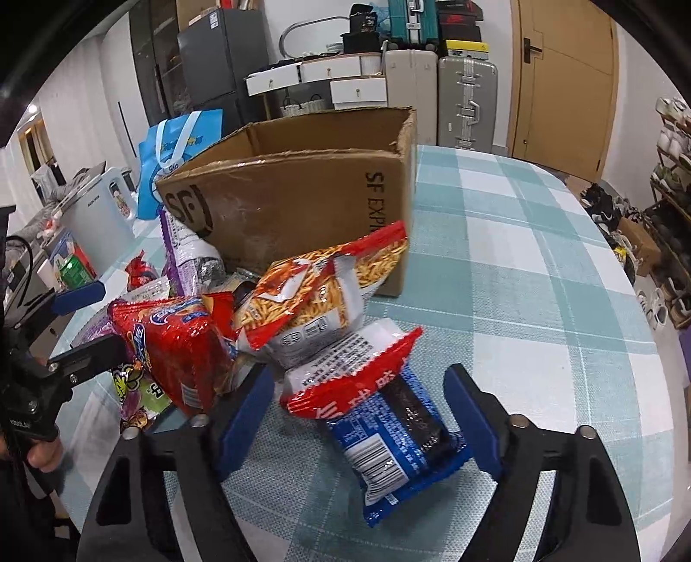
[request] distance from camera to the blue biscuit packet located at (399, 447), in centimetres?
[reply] It's 10.4 centimetres away.
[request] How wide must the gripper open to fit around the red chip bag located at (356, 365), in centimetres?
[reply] Close to 2.8 centimetres.
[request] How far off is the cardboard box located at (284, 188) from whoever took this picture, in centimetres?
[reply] About 14.5 centimetres.
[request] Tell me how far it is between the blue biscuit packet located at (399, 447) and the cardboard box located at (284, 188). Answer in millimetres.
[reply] Around 152 millimetres, point to point.
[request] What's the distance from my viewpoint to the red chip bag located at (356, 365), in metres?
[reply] 0.110 metres from the camera.
